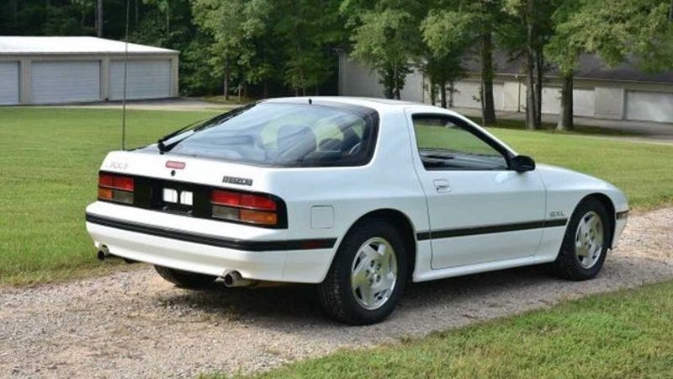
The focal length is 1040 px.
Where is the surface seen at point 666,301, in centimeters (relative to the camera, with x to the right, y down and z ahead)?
(246, 84, 777)

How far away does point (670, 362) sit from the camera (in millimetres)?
6133

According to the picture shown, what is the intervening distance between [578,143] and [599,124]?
31338 mm

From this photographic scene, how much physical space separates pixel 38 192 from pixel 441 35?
37.9 metres

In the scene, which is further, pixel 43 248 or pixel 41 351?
pixel 43 248

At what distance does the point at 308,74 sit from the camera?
224 ft

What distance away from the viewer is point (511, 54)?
58.6 meters

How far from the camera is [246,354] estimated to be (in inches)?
241

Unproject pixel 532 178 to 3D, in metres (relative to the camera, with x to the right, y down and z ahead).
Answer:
(1.58, -0.09, 8.41)

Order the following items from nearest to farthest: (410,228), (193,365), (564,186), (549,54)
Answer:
(193,365) < (410,228) < (564,186) < (549,54)

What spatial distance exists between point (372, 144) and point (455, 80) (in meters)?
57.7

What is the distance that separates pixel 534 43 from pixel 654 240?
43770 millimetres

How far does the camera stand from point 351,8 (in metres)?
59.7

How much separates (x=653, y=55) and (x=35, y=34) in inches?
1827

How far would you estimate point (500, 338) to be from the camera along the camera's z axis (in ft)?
21.4

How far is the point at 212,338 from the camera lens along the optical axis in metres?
6.45

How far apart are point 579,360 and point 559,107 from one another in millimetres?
63839

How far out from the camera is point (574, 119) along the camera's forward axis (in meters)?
65.5

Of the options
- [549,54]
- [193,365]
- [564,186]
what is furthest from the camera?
[549,54]

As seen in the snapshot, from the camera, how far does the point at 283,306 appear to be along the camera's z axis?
7.52 m

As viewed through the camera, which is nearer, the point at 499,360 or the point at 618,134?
the point at 499,360

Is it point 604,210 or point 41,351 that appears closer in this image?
point 41,351

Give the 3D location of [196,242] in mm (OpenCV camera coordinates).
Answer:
(-885, 332, 6602)
